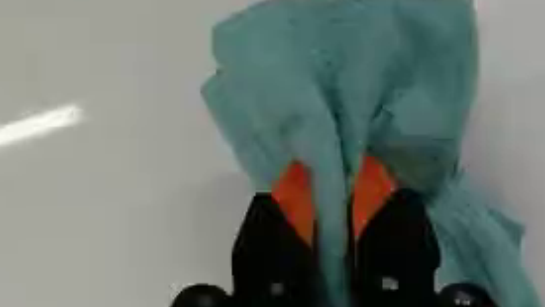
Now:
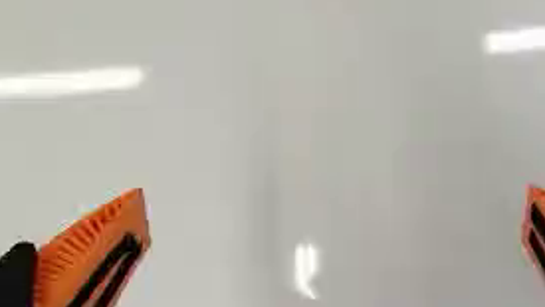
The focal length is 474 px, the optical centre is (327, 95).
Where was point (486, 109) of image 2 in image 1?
hidden
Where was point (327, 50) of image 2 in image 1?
[98, 72]
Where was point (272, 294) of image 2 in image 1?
out of view
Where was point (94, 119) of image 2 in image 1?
out of view
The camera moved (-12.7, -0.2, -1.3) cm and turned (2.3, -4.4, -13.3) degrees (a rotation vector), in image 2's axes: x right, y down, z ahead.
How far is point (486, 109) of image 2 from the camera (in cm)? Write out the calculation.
In image 1: hidden, so can't triangulate
Estimated depth ≈ 32.6 cm
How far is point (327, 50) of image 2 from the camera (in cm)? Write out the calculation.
In image 1: (98, 72)
Lens distortion: small
Corrected for the turn = (98, 72) rotated by (-2.3, 4.4, 13.3) degrees = (150, 45)
Shift in x = 150 − 327 = -177 px
Pixels from centre = 150 − 327 = -177 px
Depth = (focal length × move right − pixels from centre × move ahead) / shift = (474 × (-12.7) − (-177) × (-1.3)) / (-177) = (-6019.8 − 230.1) / (-177) = -6249.9 / (-177) = 35.3 cm
